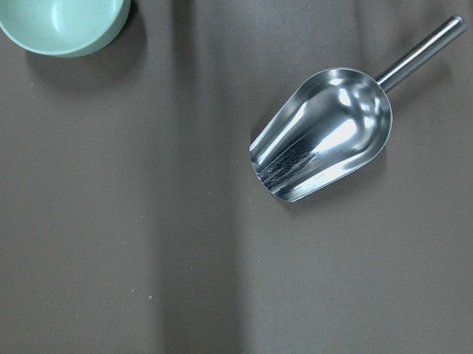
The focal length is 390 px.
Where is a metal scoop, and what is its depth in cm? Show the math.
Pixel: (323, 134)
Opposite edges: (343, 67), (384, 144)
Apparent size = √((384 − 343)² + (144 − 67)²) = 87 px
Physical size ≈ 8.2 cm
Distance from the camera = focal length × physical size / apparent size = 390 × 8.2 / 87 = 36.8 cm
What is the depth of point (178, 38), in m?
0.427
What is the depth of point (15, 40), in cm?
37.5
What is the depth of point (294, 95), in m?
0.385
